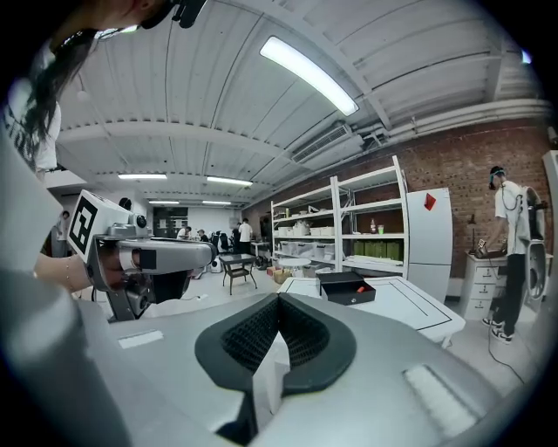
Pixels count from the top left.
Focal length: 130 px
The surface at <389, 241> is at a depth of 161.0 cm.
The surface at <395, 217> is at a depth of 176.3 cm.
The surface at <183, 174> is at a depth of 324.7 cm.
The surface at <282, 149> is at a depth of 262.6 cm.
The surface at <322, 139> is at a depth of 201.1 cm.
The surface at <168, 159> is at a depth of 238.7 cm.
